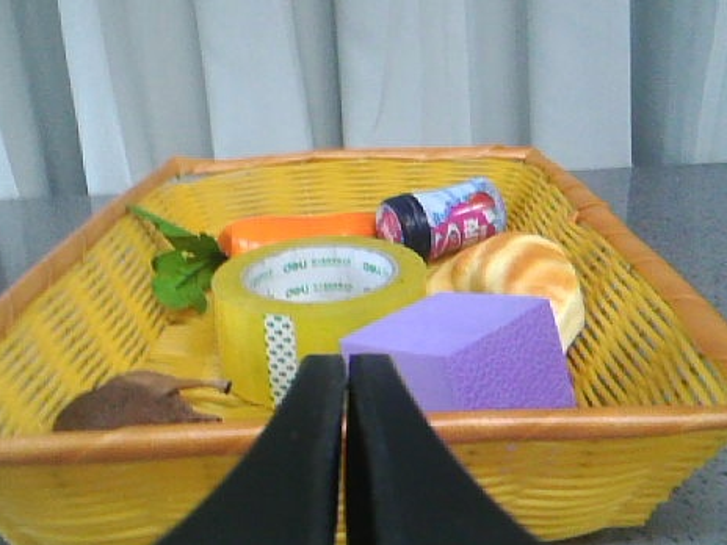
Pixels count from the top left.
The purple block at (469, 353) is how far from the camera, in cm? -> 25.8cm
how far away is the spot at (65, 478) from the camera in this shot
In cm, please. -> 23.0cm
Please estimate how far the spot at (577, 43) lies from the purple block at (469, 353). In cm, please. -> 52.2cm
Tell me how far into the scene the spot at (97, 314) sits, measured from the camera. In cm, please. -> 38.7cm
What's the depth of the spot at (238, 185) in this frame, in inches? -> 22.6in
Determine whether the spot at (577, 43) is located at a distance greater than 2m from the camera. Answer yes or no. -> No
